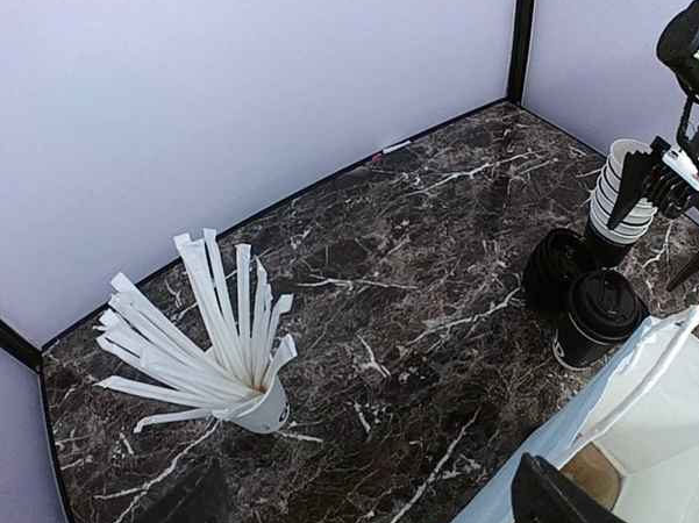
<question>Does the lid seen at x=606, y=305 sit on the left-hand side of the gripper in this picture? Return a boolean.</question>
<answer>False</answer>
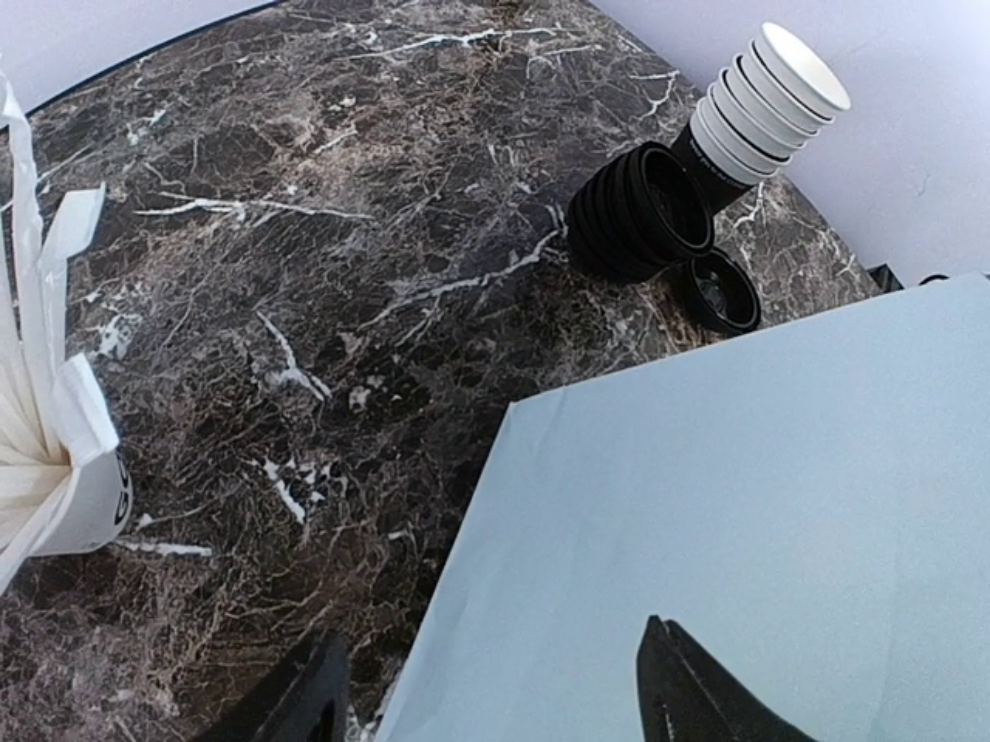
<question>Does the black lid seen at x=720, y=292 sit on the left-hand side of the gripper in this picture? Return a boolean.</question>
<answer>False</answer>
